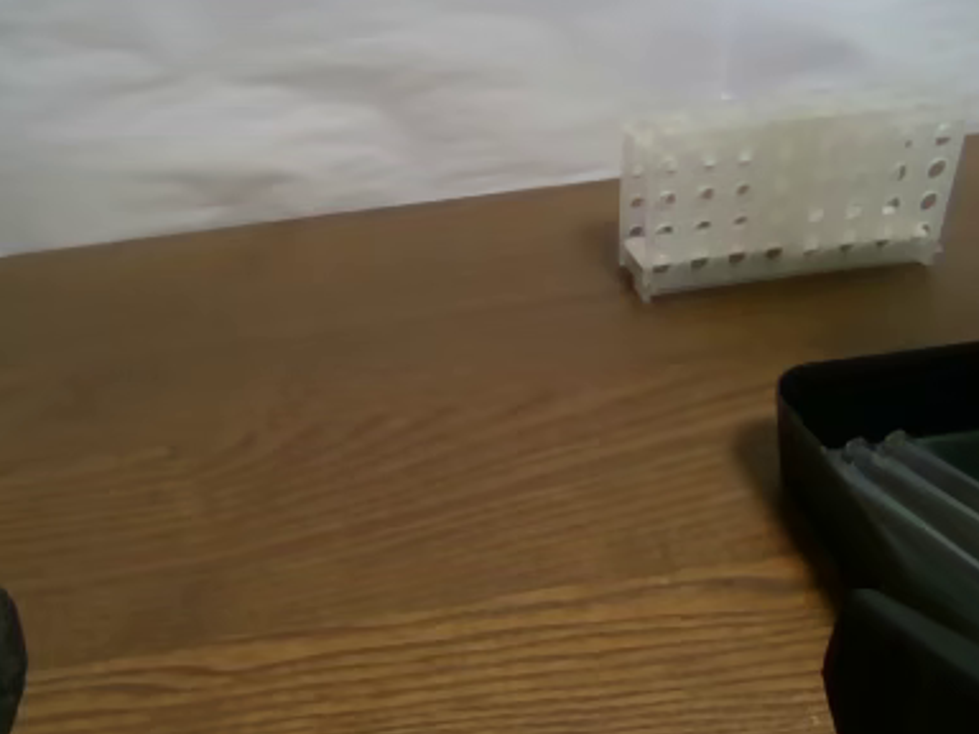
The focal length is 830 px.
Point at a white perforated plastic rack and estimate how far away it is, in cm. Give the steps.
Pixel: (778, 189)
Opposite edges: (621, 211), (957, 166)
Apparent span = √((957 - 621)² + (211 - 166)²) = 339 px
Physical span ≈ 18.5 cm
Distance from the camera = focal length × physical span / apparent span = 830 × 18.5 / 339 = 45.3 cm
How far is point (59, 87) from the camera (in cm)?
57.1
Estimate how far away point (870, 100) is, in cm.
45.0
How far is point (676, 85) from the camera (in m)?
0.605
